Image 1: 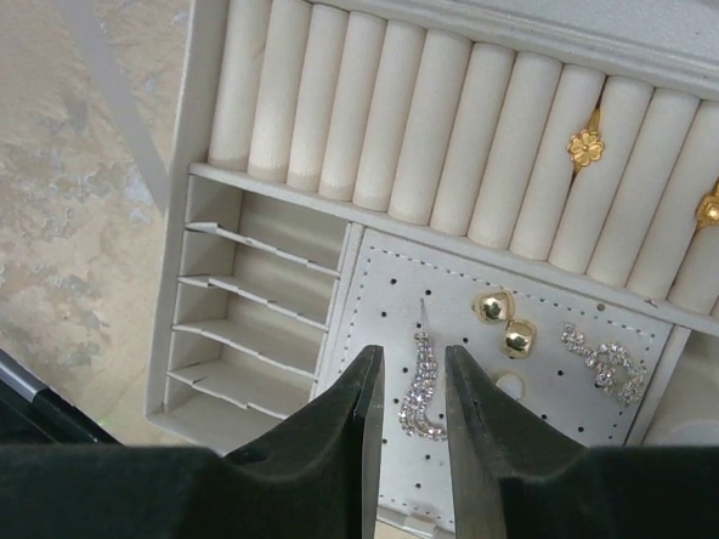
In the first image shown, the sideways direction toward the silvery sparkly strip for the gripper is right.
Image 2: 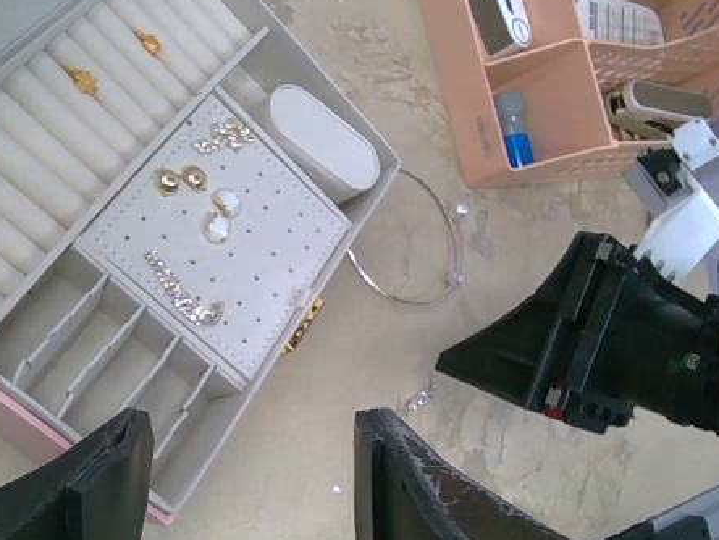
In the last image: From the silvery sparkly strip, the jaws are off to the right as seen in the photo.
